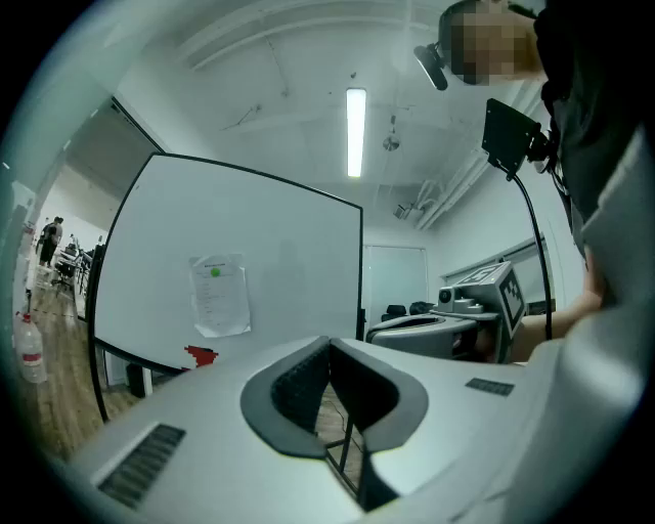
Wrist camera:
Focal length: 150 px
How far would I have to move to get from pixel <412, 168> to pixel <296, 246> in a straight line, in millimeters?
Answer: 2746 millimeters
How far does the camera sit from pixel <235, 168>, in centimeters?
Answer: 58.5 centimeters
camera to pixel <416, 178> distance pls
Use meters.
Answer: 2.428 meters
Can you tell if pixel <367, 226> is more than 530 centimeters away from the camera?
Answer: no
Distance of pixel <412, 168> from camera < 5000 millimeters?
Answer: yes
